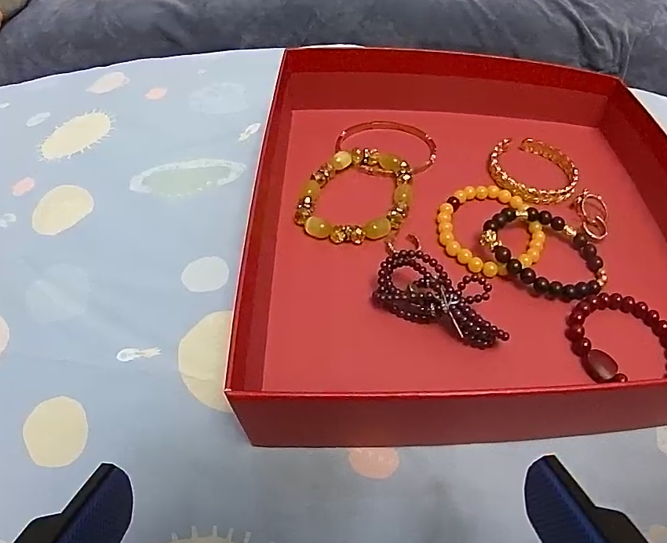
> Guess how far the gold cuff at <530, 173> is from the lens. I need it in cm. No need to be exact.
28 cm
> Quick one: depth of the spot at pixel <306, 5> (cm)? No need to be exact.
72 cm
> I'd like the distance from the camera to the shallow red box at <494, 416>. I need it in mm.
153 mm
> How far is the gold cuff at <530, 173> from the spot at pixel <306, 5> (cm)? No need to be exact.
61 cm
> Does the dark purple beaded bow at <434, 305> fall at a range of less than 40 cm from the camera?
yes
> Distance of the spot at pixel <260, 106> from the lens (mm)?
338 mm
